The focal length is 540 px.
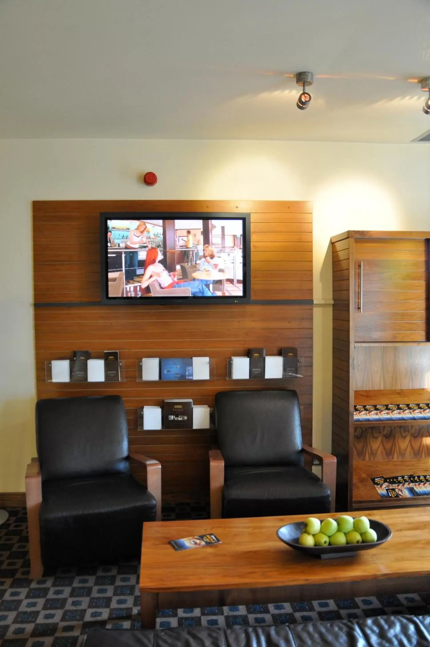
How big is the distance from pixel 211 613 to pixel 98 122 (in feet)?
10.5

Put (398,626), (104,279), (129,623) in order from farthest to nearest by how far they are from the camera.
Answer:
1. (104,279)
2. (129,623)
3. (398,626)

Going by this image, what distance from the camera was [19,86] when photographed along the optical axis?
3.14 m

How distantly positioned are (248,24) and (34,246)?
7.97 feet

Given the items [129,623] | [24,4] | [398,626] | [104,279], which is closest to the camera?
[398,626]

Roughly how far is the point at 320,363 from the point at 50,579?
2.50 metres

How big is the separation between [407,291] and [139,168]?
2253 millimetres

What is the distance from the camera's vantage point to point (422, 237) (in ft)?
13.1

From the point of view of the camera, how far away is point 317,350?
4400 millimetres

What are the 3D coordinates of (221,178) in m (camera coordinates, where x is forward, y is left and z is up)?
(4.27, -0.05, 1.14)

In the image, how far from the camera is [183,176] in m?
4.24

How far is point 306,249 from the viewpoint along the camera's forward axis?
431 cm

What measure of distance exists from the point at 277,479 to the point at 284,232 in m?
1.90

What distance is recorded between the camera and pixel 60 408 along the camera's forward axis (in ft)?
12.5

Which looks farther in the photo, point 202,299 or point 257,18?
point 202,299

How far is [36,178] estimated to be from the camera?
13.7ft

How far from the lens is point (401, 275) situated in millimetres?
4061

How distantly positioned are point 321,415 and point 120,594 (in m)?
2.14

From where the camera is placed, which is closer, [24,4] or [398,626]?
[398,626]

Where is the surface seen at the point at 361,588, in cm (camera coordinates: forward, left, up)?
(250, -68, -122)

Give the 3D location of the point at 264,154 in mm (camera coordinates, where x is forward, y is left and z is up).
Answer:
(4292, -389, 1343)

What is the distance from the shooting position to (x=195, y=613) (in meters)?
2.82
